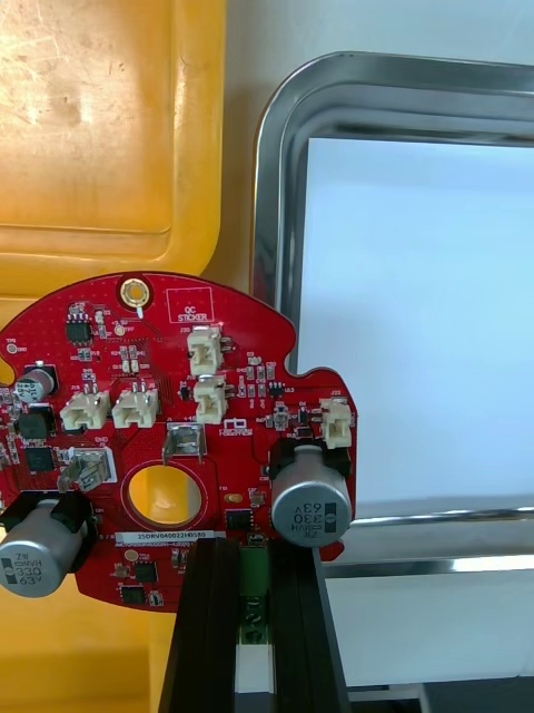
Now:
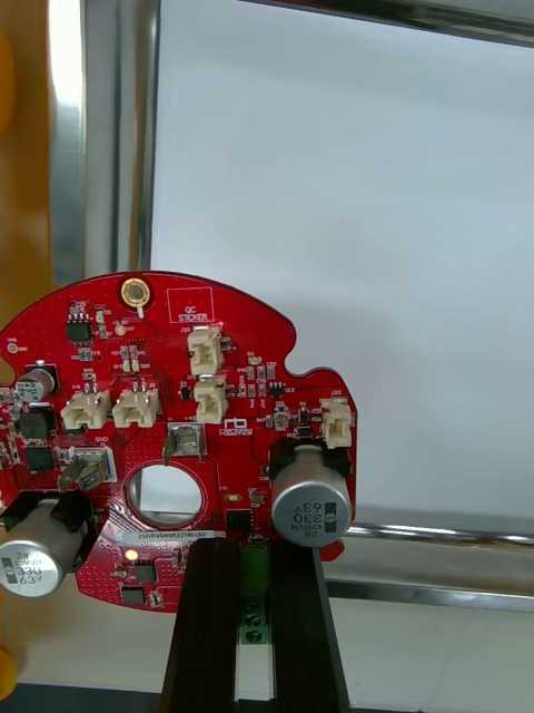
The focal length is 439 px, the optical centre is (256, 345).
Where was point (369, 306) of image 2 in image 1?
[461, 340]
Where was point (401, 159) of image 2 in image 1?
[477, 233]
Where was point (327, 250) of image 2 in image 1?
[428, 303]
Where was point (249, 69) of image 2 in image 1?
[369, 183]
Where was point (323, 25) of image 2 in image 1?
[419, 149]
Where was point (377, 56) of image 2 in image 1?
[457, 166]
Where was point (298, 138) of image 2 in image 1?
[405, 227]
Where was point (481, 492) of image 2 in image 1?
out of view
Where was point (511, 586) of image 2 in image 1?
out of view
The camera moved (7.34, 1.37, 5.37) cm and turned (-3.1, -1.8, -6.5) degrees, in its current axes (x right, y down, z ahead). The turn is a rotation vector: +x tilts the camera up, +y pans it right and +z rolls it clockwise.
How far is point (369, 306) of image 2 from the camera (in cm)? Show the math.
Match in image 1: (461, 340)
Lens distortion: small
Without the rotation = (461, 340) rotated by (3.1, 1.8, 6.5) degrees = (479, 340)
Shift in x = 479 − 369 = 110 px
Pixels from centre = 479 − 256 = 223 px
Depth = (focal length × move right − pixels from centre × move ahead) / shift = (439 × 7.34 − 223 × 5.37) / 110 = (3222.26 − 1197.51) / 110 = 2024.75 / 110 = 18.4 cm
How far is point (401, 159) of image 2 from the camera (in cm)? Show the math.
Match in image 1: (477, 233)
Lens distortion: small
Without the rotation = (477, 233) rotated by (3.1, 1.8, 6.5) degrees = (511, 233)
Shift in x = 511 − 401 = 110 px
Pixels from centre = 511 − 256 = 255 px
Depth = (focal length × move right − pixels from centre × move ahead) / shift = (439 × 7.34 − 255 × 5.37) / 110 = (3222.26 − 1369.35) / 110 = 1852.91 / 110 = 16.8 cm
